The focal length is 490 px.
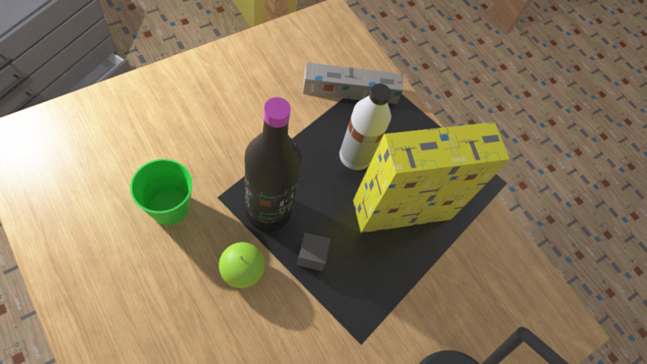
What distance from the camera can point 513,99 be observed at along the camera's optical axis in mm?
2212

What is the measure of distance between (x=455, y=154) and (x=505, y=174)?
149.1cm

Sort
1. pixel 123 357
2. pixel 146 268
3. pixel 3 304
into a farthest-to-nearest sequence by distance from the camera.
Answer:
1. pixel 3 304
2. pixel 146 268
3. pixel 123 357

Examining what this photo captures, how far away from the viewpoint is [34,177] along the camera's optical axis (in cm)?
79.4

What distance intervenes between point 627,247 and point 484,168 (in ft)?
5.393

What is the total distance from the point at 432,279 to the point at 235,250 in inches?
12.81

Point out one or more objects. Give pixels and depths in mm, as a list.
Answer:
- cube [313,251]: 759 mm
- bottle [366,128]: 759 mm
- box [427,175]: 655 mm

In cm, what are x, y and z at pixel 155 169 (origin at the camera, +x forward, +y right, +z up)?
(75.8, -25.9, 1.9)

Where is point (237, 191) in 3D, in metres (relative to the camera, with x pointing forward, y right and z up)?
(0.831, -0.145, -0.015)

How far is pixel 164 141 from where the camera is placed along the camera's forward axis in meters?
0.854

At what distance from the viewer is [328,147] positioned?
0.891 meters

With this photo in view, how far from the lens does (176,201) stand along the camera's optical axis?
2.637 feet

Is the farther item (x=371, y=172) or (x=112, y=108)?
(x=112, y=108)

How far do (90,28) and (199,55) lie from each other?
1.032m

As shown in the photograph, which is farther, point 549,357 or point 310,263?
point 310,263

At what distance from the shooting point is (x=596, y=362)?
1.737m

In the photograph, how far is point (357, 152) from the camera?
2.709ft

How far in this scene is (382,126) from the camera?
760 mm
